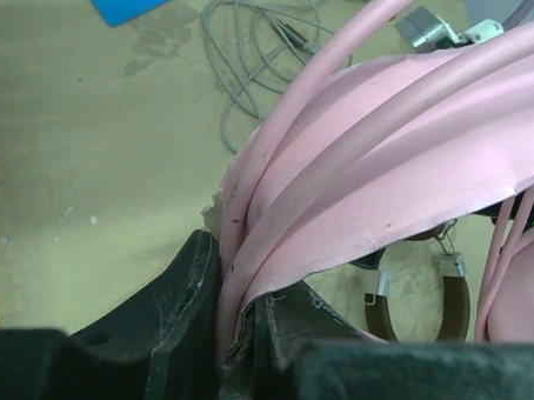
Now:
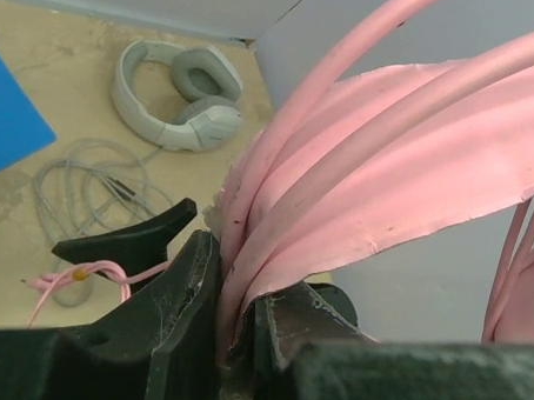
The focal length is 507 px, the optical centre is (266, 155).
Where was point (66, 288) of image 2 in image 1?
[233, 135]
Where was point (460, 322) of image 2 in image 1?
out of view
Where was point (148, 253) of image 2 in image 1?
hidden
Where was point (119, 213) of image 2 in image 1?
[289, 62]
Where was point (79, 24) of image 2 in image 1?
out of view
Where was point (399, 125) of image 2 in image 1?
moved
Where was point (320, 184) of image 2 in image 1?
moved
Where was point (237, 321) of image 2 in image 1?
moved
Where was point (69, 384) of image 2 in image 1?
on the gripper
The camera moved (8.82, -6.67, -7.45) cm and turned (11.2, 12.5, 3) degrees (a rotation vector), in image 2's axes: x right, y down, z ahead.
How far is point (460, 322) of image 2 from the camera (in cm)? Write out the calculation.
Same point in image 1: out of view, so can't triangulate
Depth ~ 75.6 cm
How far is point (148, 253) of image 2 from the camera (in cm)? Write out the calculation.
Same point in image 1: hidden, so can't triangulate
Depth ~ 44.6 cm
